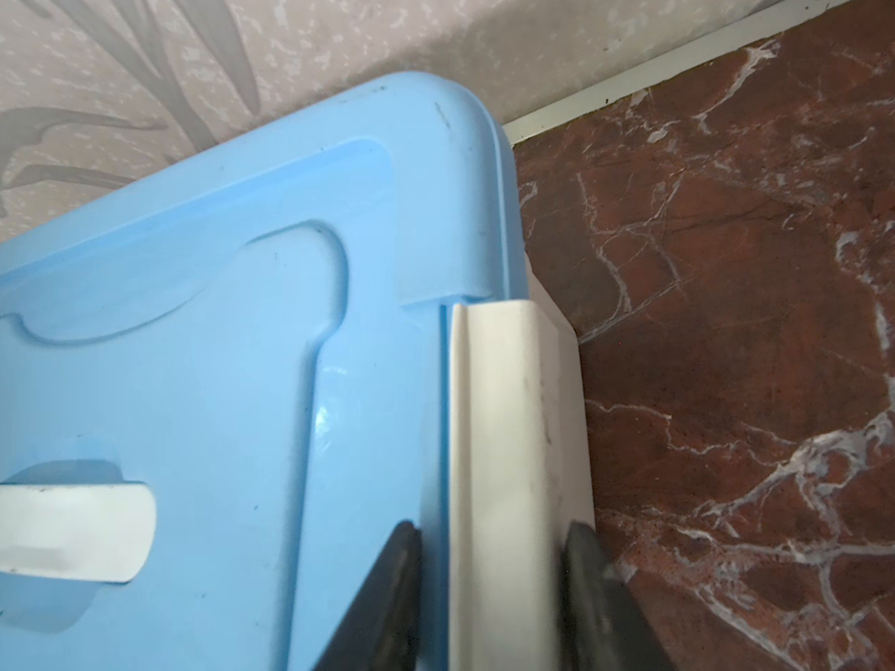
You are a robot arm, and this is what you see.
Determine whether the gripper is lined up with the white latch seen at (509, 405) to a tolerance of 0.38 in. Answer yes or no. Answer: no
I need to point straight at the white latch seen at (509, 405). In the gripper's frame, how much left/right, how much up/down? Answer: right by 0.2 in and up by 0.9 in
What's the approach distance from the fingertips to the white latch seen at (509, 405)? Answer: 0.5 in
